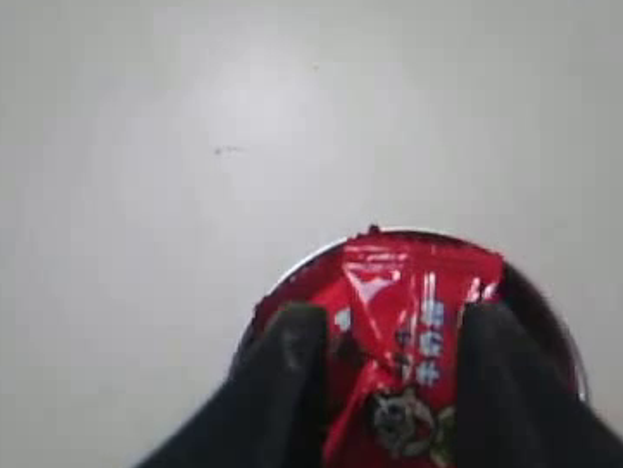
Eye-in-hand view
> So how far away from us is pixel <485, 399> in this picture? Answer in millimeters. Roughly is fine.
roughly 96 mm
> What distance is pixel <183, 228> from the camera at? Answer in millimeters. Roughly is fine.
roughly 273 mm
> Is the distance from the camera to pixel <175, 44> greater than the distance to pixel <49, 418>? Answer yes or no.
yes
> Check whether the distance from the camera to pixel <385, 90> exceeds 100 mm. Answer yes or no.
yes
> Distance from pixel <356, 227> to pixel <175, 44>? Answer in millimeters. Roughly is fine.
roughly 103 mm
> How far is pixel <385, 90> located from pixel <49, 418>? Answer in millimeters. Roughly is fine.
roughly 140 mm
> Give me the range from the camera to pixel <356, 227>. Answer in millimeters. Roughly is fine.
roughly 260 mm
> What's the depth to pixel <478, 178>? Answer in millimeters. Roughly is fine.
roughly 258 mm
